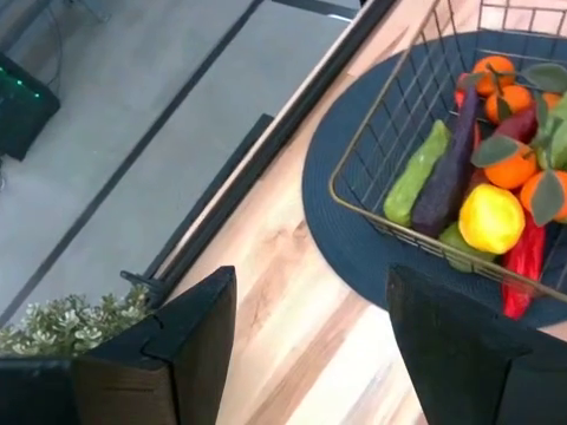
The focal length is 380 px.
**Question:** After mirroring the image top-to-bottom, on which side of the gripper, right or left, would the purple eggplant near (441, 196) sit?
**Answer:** Right.

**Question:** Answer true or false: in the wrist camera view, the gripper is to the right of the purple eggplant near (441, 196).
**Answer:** False.

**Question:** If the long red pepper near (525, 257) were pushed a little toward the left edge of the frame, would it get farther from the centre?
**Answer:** No.

